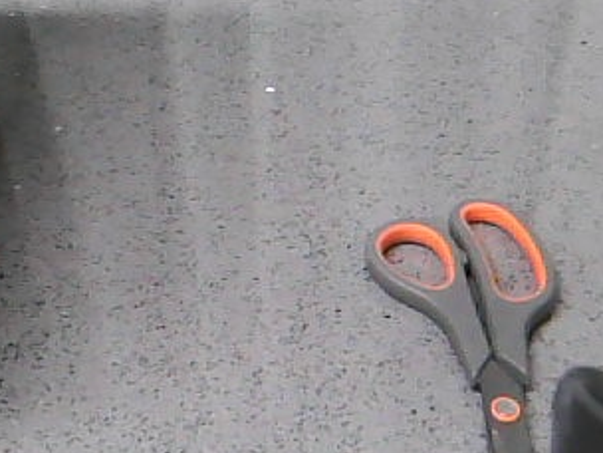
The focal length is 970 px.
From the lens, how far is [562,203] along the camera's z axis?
46.7 cm

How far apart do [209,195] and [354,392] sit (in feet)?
0.445

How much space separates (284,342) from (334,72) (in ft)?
0.685

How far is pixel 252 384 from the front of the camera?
38.2 centimetres

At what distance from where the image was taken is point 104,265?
1.419ft

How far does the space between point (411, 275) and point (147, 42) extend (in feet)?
0.812

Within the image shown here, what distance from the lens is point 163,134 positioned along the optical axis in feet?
1.666

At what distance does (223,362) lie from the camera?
391mm

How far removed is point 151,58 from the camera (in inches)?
22.33

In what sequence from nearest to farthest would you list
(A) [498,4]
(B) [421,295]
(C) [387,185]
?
(B) [421,295], (C) [387,185], (A) [498,4]

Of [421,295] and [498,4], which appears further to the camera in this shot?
[498,4]

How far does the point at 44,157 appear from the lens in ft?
1.612

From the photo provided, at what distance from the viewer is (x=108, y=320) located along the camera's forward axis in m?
0.407

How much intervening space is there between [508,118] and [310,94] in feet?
0.355

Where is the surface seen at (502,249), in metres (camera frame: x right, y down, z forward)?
(0.090, 0.010, 0.441)

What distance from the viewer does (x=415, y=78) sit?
21.66 inches

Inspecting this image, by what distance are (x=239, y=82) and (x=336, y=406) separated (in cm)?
23.3

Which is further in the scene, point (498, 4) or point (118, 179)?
point (498, 4)

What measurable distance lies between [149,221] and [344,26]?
210 millimetres

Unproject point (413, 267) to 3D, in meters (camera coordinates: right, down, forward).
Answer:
(0.049, 0.018, 0.431)

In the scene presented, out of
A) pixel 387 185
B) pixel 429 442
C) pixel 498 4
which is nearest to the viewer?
pixel 429 442

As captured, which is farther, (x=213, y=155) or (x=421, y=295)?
(x=213, y=155)

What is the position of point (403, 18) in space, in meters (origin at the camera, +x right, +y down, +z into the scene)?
(0.064, -0.129, 0.602)
